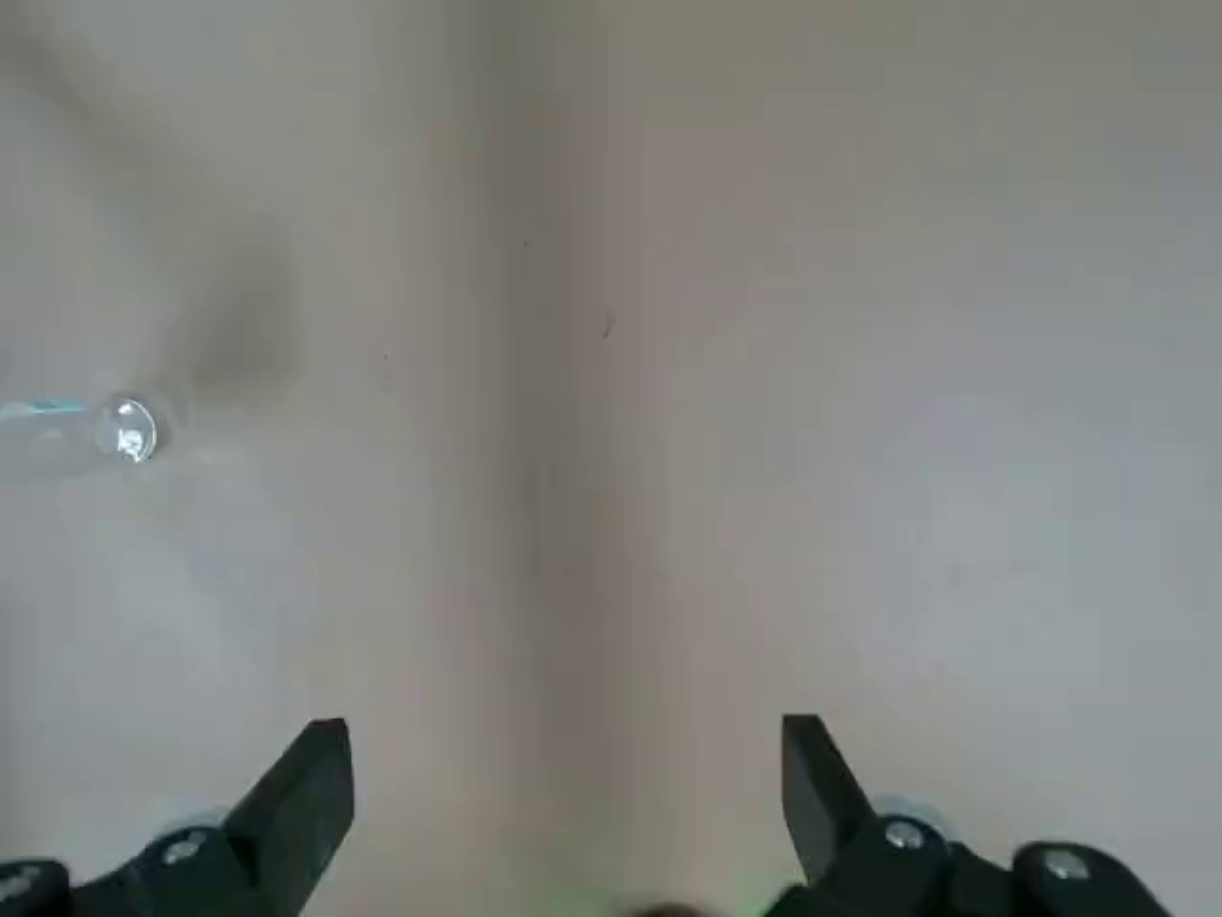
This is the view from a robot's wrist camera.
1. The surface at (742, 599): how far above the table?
0 millimetres
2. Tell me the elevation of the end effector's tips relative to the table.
497 millimetres
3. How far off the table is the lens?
644 millimetres
